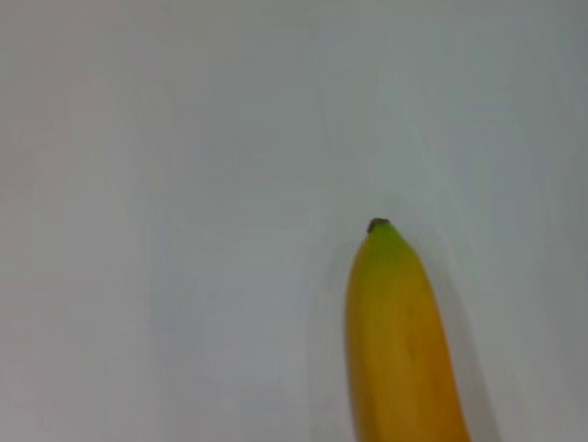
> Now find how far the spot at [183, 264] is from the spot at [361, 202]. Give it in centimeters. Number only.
8.7
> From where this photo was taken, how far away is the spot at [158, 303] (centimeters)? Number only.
29.3
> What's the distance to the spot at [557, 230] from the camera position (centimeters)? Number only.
29.6
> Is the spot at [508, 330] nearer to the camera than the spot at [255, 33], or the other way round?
spot at [508, 330]
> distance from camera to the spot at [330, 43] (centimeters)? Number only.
34.6
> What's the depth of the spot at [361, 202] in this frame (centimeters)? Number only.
30.7
